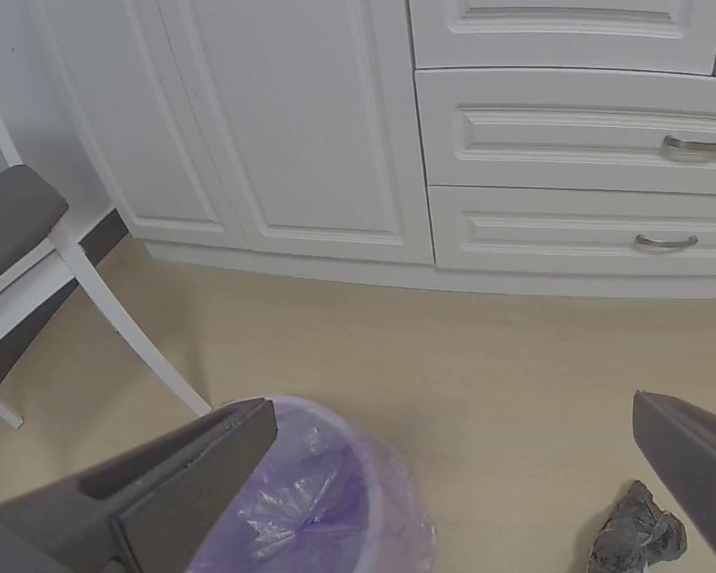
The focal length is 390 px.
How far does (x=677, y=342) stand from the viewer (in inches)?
21.70

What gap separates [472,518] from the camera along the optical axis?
489 mm

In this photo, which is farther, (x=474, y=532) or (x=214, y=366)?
(x=214, y=366)

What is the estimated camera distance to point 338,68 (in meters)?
0.488

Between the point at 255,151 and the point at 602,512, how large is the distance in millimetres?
765

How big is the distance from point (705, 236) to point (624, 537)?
473 mm

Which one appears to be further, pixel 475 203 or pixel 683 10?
pixel 475 203

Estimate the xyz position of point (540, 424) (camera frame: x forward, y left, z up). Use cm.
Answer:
(54.6, -26.5, -22.0)

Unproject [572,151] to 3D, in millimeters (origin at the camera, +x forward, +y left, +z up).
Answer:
(459, -293, 181)

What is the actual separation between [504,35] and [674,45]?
0.713 ft

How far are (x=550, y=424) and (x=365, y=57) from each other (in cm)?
59.5

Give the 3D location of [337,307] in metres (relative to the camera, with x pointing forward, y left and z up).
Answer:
(0.811, 0.042, -0.044)

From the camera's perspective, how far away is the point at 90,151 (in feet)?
2.643

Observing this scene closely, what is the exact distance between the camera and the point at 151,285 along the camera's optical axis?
38.90 inches

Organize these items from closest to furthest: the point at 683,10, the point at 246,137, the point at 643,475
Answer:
the point at 683,10
the point at 643,475
the point at 246,137

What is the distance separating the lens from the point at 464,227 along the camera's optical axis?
624 mm

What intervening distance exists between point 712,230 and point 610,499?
0.448 metres

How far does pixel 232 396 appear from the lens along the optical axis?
0.717 metres

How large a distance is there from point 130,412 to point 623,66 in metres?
0.992

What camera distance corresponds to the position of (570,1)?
322 mm

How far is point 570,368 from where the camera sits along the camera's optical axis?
592 mm

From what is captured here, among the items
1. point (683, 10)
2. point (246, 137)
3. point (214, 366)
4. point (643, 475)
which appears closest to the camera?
point (683, 10)

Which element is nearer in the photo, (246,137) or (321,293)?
(246,137)
